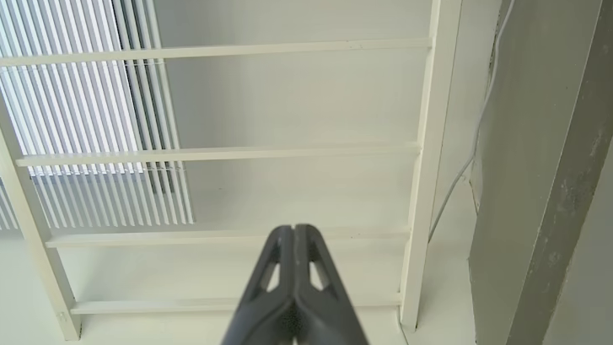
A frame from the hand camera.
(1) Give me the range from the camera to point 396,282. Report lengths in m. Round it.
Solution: 1.04m
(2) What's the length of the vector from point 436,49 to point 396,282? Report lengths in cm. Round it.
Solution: 57cm
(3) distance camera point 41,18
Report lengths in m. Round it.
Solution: 0.81m
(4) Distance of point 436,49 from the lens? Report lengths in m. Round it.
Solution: 0.75m
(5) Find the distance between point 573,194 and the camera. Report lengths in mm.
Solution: 711mm
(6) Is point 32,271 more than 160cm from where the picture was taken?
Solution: no
